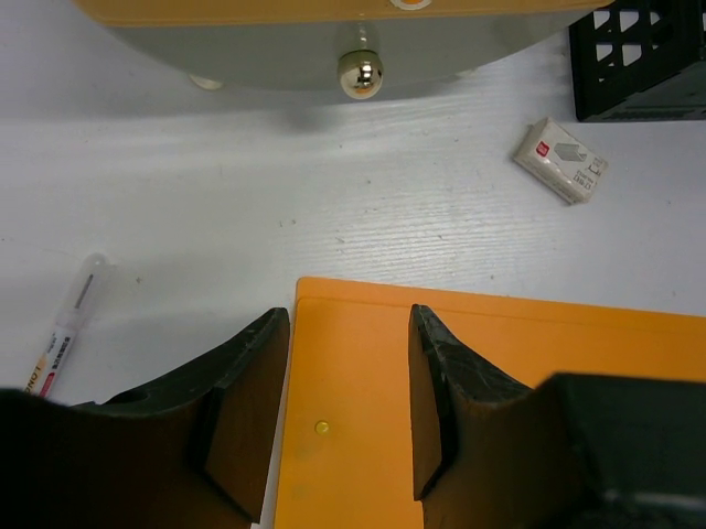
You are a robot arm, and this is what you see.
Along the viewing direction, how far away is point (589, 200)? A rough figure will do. Around 291 mm.
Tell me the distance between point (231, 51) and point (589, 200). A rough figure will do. Around 243 mm.
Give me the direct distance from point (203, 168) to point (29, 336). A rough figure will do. Around 134 mm.
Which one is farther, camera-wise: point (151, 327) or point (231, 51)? Point (151, 327).
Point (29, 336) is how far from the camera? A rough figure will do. Around 235 mm.
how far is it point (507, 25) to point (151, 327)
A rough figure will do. Around 241 mm.
